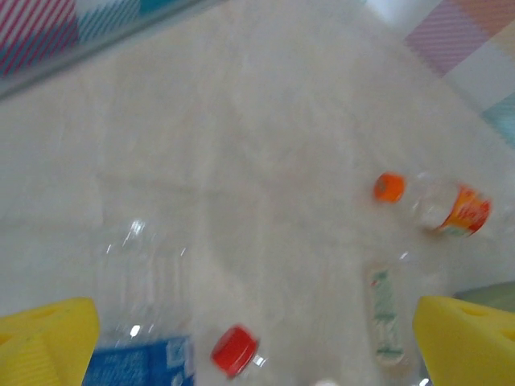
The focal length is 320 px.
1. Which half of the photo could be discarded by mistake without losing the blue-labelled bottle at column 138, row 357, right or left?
Right
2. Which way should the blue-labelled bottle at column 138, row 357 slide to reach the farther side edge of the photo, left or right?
Right
